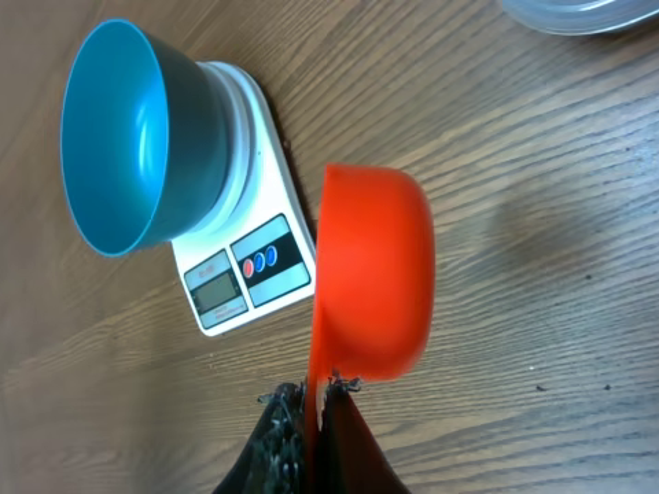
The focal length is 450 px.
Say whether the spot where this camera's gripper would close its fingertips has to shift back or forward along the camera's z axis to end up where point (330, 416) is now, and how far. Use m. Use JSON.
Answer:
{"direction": "back", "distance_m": 0.018}

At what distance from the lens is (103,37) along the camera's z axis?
317mm

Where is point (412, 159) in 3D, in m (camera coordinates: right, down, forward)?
(0.052, -0.055, 0.280)

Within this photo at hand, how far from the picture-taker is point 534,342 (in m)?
0.240

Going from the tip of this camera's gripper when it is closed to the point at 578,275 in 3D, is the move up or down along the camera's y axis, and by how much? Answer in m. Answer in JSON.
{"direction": "up", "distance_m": 0.020}

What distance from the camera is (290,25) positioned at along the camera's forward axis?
1.111 feet

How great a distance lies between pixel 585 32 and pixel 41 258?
75.6 cm

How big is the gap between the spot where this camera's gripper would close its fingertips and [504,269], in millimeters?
183

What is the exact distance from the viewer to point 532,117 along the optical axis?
0.236 m

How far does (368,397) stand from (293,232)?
12.7cm

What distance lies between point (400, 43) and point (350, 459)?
10.78 inches

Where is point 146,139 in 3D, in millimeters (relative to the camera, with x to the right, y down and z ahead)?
(-161, -95, 388)

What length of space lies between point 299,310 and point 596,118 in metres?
0.229

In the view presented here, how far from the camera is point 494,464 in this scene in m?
0.256

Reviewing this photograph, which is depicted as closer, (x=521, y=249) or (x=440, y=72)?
(x=521, y=249)

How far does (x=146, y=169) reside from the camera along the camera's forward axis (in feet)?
1.291

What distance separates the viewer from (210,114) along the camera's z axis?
298 mm

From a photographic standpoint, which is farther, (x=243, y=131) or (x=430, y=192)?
(x=243, y=131)

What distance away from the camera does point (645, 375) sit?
0.210 m

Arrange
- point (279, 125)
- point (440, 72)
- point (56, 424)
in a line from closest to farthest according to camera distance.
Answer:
point (440, 72) < point (279, 125) < point (56, 424)

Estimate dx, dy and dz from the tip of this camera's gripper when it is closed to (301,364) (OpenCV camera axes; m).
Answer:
(-0.020, 0.057, 0.252)

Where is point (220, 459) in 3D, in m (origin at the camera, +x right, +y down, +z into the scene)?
(-0.103, 0.200, 0.417)

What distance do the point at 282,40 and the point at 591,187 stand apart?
0.245m

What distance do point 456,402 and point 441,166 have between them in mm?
143

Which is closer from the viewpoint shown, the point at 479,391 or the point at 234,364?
the point at 479,391

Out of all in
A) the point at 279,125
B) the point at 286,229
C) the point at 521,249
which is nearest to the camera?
the point at 521,249

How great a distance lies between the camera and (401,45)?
28.1cm
